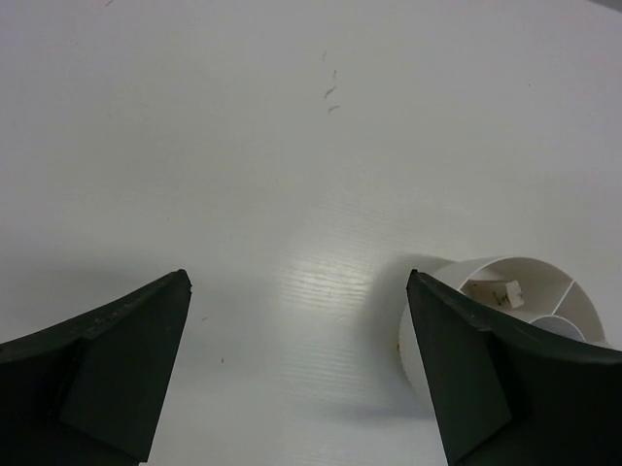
| the spot at x=315, y=60 to the small beige block located at x=505, y=294 straight line | 28.0 centimetres. |
| the spot at x=166, y=116 depth (from camera) | 34.4 centimetres. |
| the spot at x=549, y=62 depth estimate | 43.7 centimetres. |
| closer to viewer the spot at x=125, y=438 vs the small beige block located at x=505, y=294 | The spot at x=125, y=438. |
| Distance (the spot at x=31, y=70, the spot at x=295, y=143) | 23.7 centimetres. |
